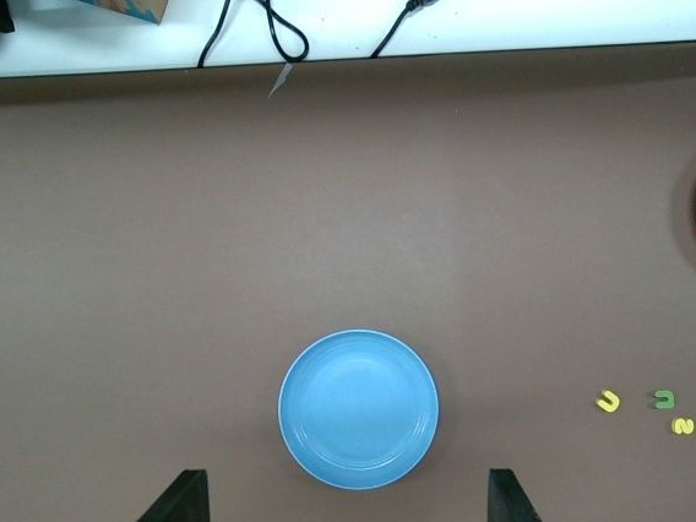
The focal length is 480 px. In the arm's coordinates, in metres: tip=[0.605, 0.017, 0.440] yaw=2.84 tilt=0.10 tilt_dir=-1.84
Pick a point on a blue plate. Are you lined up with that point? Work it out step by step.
Blue plate: pixel (358, 408)
Spot straight below the gripper: (374, 351)
Gap right in the picture ≈ -0.022 m
Gap up in the picture ≈ -0.072 m
Picture right, in the arm's axes = (cos(yaw), sin(yaw)) = (cos(2.84), sin(2.84)) = (-0.955, 0.297)
Picture up, in the arm's axes = (-sin(yaw), cos(yaw)) = (-0.297, -0.955)
Move = gap right × picture right + gap up × picture up = -0.022 × (-0.955, 0.297) + (-0.072) × (-0.297, -0.955) = (0.042, 0.062) m
Goal = tip + move = (0.605, 0.017) + (0.042, 0.062) = (0.647, 0.079) m
Length of the move = √(0.042² + 0.062²) = 0.075 m
Lined up (within 0.02 m)? 0.075 ≥ 0.02, so no
